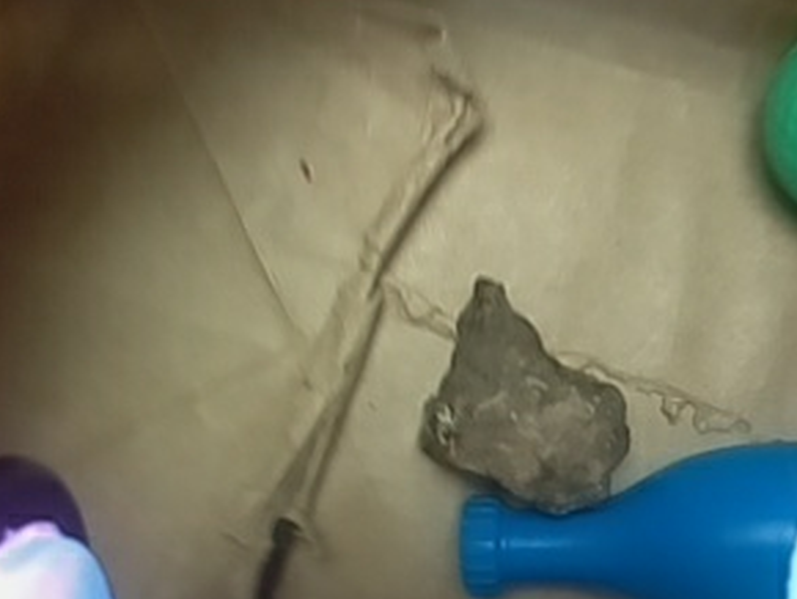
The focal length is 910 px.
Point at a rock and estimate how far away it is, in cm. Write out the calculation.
Pixel: (518, 419)
Edges: (451, 364), (627, 448)
Apparent size = √((627 − 451)² + (448 − 364)²) = 195 px
Real size ≈ 3.3 cm
Depth = focal length × real size / apparent size = 910 × 3.3 / 195 = 15.4 cm
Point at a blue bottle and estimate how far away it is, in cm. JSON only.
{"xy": [696, 542], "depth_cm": 14.8}
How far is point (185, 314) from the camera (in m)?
0.183
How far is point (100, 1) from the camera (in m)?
0.196
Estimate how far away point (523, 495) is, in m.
0.150
